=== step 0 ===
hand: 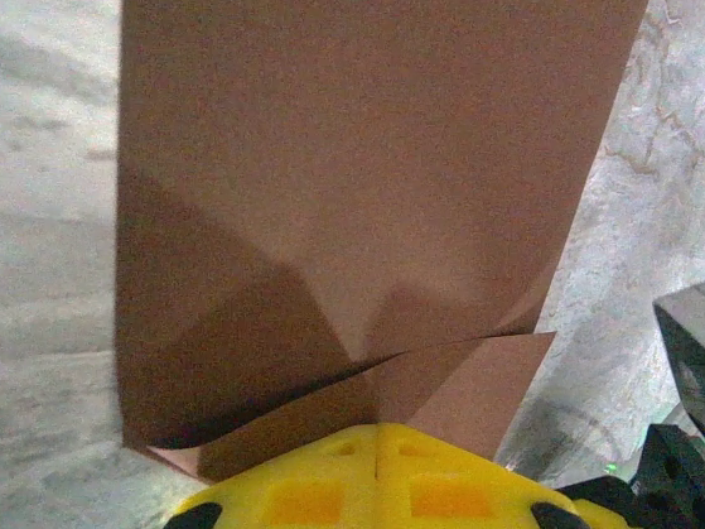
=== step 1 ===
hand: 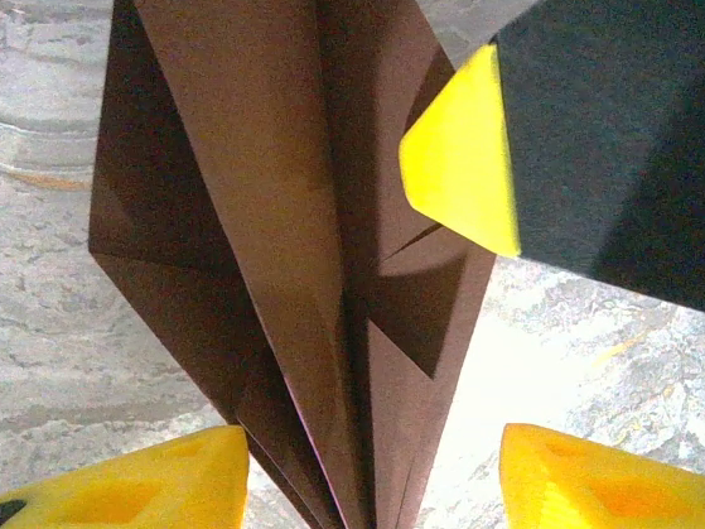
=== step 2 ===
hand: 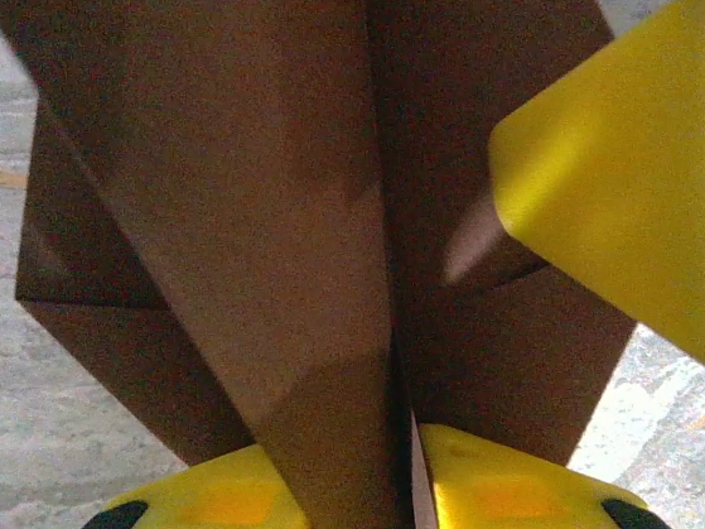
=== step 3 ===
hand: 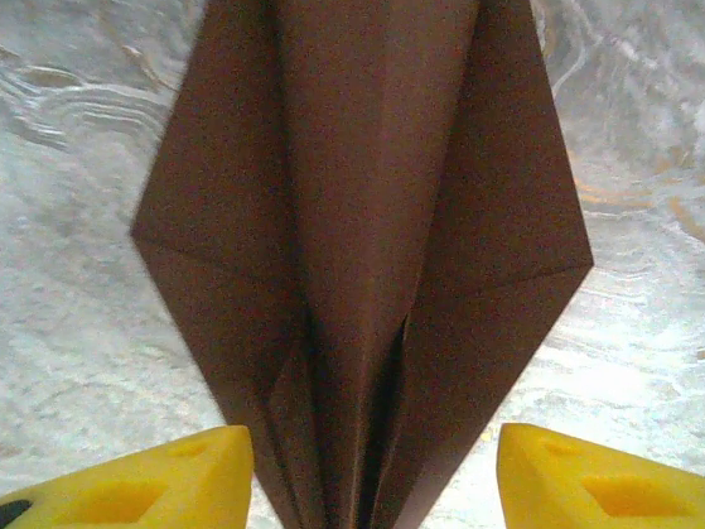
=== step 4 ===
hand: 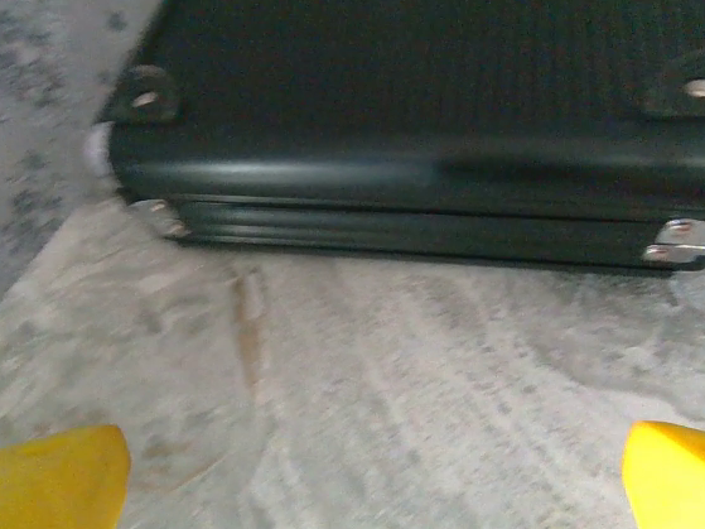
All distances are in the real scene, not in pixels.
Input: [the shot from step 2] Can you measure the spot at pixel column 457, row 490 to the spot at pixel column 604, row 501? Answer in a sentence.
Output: The spot at pixel column 457, row 490 and the spot at pixel column 604, row 501 sit about 19 mm from each other.
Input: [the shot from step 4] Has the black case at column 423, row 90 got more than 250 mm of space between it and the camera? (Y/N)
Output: N
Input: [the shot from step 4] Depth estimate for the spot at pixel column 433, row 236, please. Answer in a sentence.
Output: The distance between the camera and the spot at pixel column 433, row 236 comes out to 158 mm.
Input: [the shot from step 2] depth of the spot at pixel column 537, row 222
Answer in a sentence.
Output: From the lens, the spot at pixel column 537, row 222 is about 61 mm away.
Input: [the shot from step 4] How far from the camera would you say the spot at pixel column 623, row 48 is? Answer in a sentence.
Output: Looking through the camera, the spot at pixel column 623, row 48 is about 133 mm away.
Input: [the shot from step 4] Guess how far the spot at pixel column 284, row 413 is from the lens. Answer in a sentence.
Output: The distance from the camera to the spot at pixel column 284, row 413 is 171 mm.
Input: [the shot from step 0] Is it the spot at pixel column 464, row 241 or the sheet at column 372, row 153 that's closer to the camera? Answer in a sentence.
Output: Looking at the spot at pixel column 464, row 241 and the sheet at column 372, row 153, the camera sits closer to the sheet at column 372, row 153.
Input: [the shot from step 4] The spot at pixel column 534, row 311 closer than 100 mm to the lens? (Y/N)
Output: N
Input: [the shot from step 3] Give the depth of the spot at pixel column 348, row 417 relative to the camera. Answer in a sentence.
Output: Relative to the camera, the spot at pixel column 348, row 417 sits at a depth of 112 mm.
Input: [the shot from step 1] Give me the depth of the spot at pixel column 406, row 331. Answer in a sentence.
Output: The camera is separated from the spot at pixel column 406, row 331 by 115 mm.
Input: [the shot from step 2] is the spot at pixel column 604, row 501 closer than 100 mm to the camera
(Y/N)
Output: Y
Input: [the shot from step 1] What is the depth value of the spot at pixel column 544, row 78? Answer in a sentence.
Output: From where the picture was taken, the spot at pixel column 544, row 78 is about 69 mm away.
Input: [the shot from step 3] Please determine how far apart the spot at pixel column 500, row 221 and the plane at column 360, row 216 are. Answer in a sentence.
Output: The distance separating the spot at pixel column 500, row 221 and the plane at column 360, row 216 is roughly 42 mm.
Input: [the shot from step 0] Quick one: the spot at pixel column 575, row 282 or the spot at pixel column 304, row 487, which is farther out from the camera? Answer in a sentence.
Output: Of the spot at pixel column 304, row 487 and the spot at pixel column 575, row 282, the camera is farther from the spot at pixel column 575, row 282.
